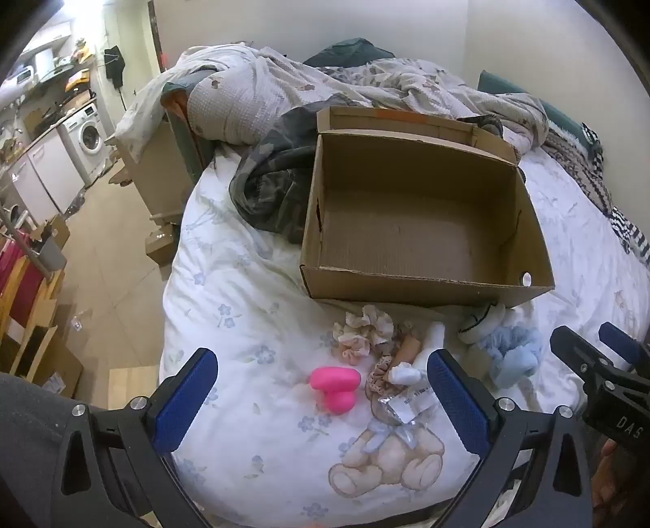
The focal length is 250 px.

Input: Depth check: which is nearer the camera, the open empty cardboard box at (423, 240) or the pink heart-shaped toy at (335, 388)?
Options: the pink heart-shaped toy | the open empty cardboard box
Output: the pink heart-shaped toy
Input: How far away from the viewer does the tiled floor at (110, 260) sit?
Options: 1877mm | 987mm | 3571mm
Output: 987mm
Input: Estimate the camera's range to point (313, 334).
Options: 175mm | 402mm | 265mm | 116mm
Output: 265mm
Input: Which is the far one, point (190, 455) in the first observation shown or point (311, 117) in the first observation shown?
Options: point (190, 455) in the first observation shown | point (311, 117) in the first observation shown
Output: point (311, 117) in the first observation shown
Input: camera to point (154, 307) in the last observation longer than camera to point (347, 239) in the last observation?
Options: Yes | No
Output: Yes
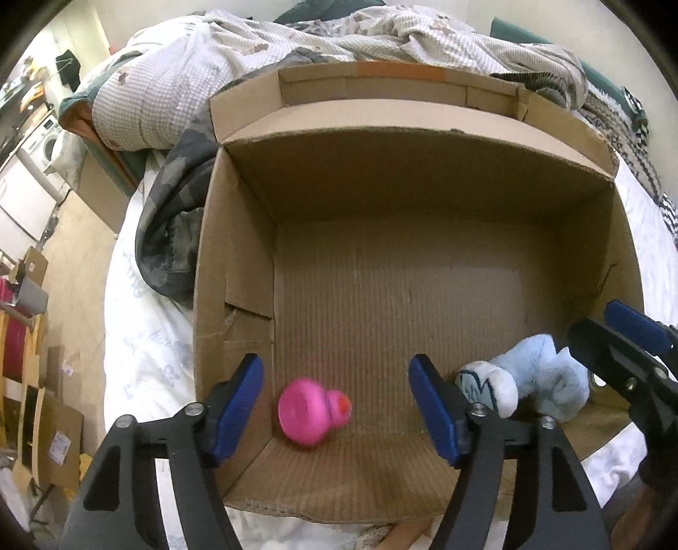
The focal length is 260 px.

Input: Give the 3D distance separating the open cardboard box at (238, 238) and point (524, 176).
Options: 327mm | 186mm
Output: 186mm
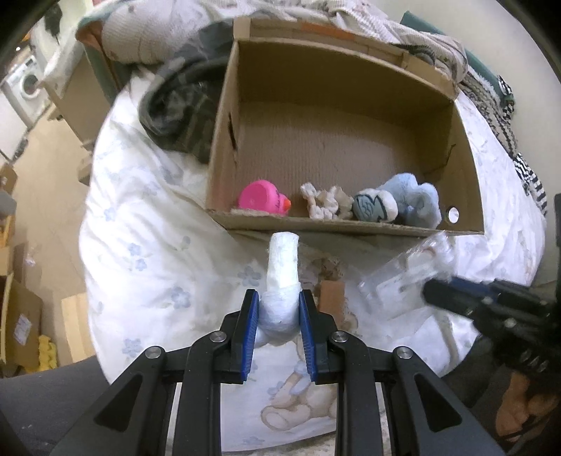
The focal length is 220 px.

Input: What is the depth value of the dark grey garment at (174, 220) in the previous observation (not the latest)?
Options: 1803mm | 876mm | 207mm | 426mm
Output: 207mm
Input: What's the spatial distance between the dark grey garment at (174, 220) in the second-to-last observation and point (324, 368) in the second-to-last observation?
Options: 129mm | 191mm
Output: 191mm
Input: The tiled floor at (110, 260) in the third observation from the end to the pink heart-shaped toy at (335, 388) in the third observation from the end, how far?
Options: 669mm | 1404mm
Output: 1404mm
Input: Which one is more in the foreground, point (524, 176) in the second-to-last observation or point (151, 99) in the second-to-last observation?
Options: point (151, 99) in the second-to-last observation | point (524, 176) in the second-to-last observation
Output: point (524, 176) in the second-to-last observation
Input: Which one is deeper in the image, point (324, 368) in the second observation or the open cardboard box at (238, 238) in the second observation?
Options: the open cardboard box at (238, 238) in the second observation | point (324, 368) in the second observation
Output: point (324, 368) in the second observation
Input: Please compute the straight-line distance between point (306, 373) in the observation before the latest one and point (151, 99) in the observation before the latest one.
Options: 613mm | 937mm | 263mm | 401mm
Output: 401mm
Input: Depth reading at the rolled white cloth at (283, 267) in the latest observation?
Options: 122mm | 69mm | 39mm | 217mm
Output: 122mm
